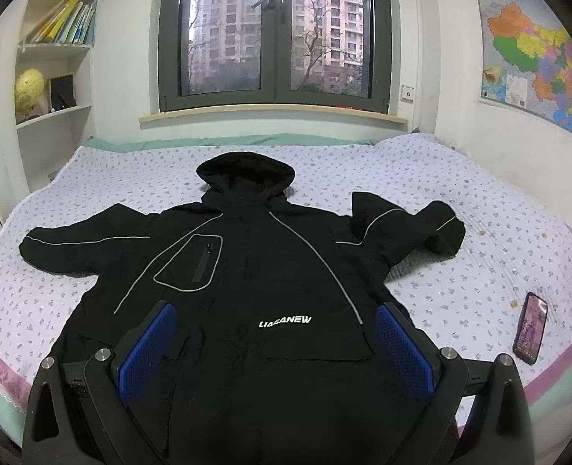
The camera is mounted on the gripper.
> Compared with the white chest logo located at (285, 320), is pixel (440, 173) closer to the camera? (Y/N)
N.
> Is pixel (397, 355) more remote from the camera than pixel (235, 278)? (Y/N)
N.
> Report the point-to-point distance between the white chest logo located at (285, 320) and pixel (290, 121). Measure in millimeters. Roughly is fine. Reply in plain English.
The distance is about 942 mm.
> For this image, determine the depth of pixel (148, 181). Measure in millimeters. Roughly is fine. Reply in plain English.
About 719 mm from the camera.
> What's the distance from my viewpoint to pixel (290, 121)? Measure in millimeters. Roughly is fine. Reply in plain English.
I'd estimate 1006 mm.
